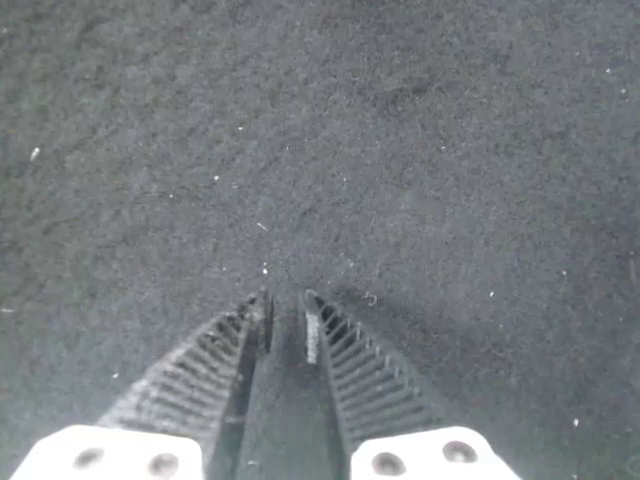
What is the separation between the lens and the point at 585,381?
0.138 meters

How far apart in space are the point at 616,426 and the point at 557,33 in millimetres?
124

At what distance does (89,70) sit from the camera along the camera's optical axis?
0.144m

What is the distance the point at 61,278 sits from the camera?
0.456 ft

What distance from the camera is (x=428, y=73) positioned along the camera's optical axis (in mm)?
145

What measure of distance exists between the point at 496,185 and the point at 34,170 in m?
0.144

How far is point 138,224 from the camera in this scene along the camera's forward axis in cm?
14.0

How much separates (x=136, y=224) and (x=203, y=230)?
21 millimetres

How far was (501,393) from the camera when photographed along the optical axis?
137mm

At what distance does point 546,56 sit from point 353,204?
0.078 metres

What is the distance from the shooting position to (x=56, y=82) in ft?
0.463

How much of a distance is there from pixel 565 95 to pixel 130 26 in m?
0.139

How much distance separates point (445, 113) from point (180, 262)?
95 mm

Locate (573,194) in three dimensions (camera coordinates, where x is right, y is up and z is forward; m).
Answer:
(0.081, 0.013, 0.142)

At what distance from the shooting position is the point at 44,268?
0.457 ft

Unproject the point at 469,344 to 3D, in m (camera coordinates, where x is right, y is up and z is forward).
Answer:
(0.047, -0.033, 0.138)

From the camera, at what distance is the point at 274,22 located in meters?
0.144

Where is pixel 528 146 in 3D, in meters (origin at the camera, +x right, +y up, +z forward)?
(0.067, 0.028, 0.143)
